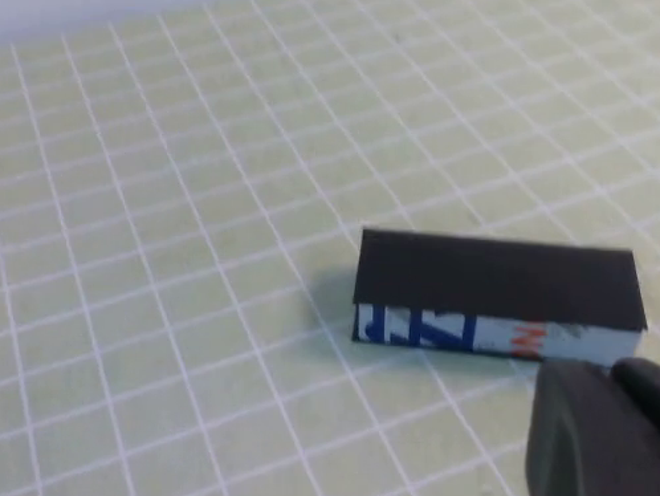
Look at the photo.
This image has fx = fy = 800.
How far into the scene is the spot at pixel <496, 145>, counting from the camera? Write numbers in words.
sixty-five centimetres
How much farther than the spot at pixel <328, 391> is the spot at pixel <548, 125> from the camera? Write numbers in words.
seventeen centimetres
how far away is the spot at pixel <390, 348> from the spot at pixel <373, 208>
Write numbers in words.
thirteen centimetres
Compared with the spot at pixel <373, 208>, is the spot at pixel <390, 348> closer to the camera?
yes
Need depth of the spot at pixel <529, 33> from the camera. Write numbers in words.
seventy-seven centimetres
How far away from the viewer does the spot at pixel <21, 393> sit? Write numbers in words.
fifty centimetres
